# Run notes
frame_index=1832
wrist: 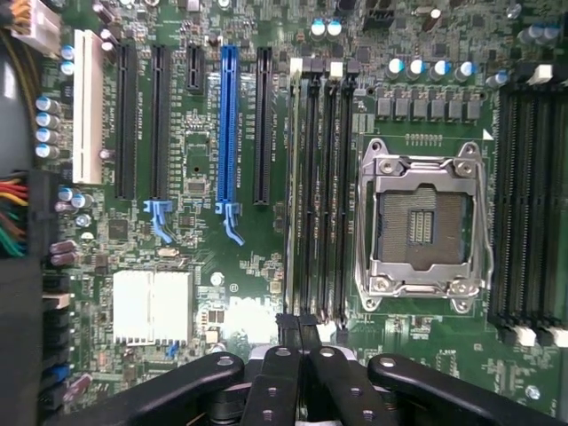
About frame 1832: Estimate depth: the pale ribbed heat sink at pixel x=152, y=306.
20.5 centimetres
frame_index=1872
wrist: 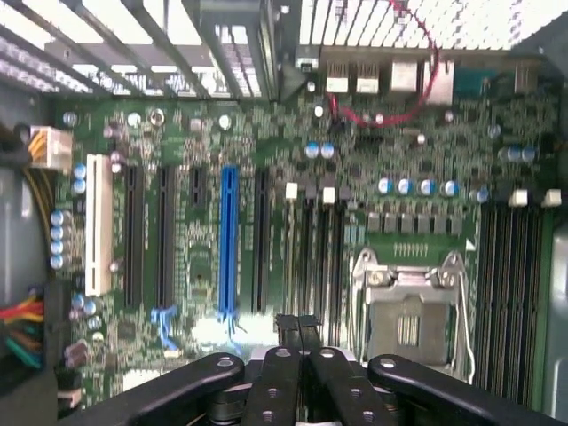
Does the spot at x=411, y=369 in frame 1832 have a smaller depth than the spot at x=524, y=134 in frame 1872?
Yes
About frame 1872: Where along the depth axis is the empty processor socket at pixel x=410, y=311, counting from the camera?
22.3 centimetres
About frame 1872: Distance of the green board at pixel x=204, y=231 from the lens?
22.6 centimetres
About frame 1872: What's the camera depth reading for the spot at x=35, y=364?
20.4 centimetres
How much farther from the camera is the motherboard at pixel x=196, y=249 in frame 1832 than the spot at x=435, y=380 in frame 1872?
12.0 centimetres
